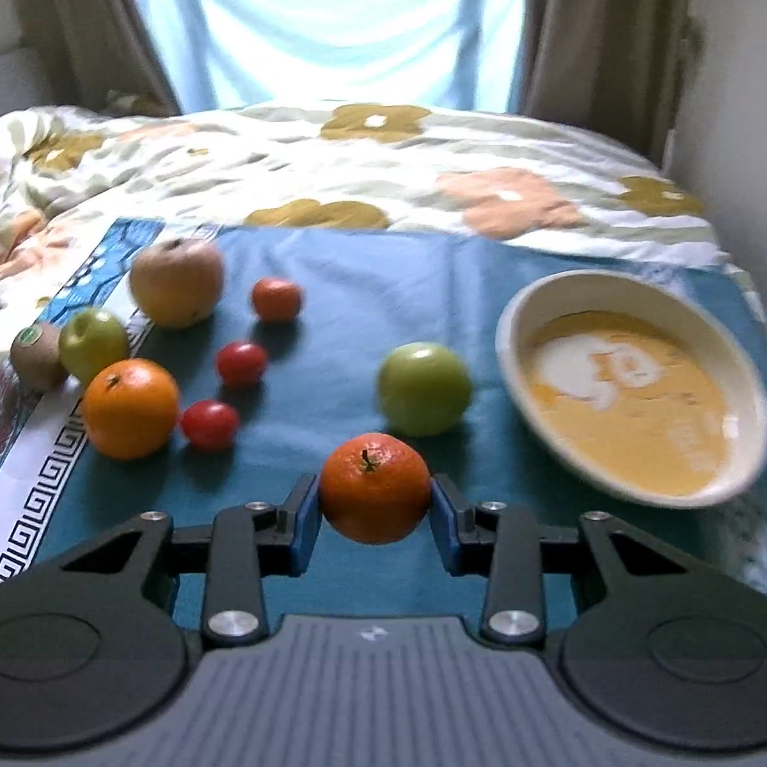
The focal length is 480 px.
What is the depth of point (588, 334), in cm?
32.2
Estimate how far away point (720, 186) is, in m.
0.931
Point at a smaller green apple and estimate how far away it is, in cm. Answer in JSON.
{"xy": [94, 345], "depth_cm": 27.1}
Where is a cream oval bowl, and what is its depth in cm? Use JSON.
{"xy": [519, 318], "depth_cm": 29.8}
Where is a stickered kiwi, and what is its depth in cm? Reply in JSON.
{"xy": [35, 356], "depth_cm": 27.6}
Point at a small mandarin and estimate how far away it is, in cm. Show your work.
Pixel: (373, 487)
Edge pixels: (318, 489), (430, 489)
Size in pixels = 430 − 318 = 112 px
Real size ≈ 3.0 cm
Distance from the camera = focal length × real size / size in pixels = 480 × 3.0 / 112 = 12.9 cm
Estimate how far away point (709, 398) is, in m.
0.281
